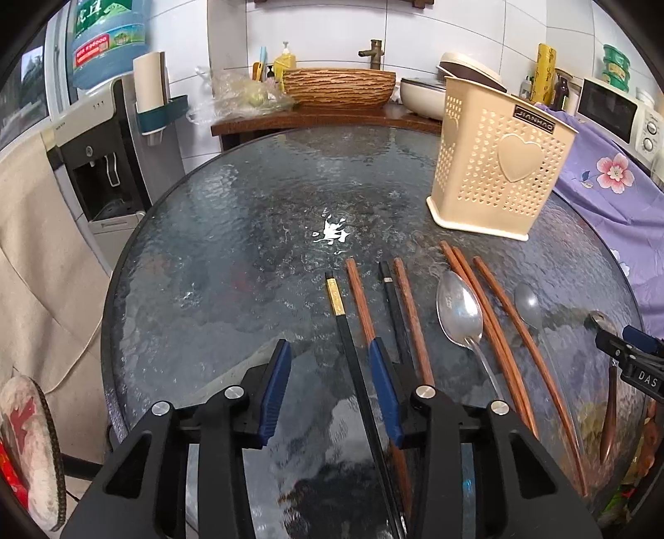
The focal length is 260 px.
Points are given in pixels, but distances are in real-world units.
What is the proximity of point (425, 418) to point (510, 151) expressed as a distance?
23.4 cm

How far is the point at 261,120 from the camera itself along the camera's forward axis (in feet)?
2.034

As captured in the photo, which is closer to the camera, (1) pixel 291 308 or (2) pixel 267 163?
(1) pixel 291 308

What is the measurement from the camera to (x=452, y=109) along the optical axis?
0.184 metres

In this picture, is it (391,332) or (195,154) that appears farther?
(195,154)

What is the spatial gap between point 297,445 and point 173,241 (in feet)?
0.752

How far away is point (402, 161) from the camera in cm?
37.5

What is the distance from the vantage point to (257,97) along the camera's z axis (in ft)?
2.016

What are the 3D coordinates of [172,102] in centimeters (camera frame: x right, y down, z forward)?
(-43.4, -48.0, 46.2)

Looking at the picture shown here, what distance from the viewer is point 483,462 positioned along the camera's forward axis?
5.1 cm

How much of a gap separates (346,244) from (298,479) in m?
0.188

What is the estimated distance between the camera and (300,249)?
8.75 inches

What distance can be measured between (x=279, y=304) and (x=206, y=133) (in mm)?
805

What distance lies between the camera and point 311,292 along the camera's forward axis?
19.0cm

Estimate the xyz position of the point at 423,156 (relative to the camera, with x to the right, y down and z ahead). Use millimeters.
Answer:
(165, -222, 403)

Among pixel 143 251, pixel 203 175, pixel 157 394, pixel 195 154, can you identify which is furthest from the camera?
pixel 195 154

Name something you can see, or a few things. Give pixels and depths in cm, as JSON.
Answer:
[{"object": "desk", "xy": [249, 231], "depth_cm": 23.9}, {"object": "black chopstick", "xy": [352, 352], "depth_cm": 15.8}]

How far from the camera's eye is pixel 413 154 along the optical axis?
405mm
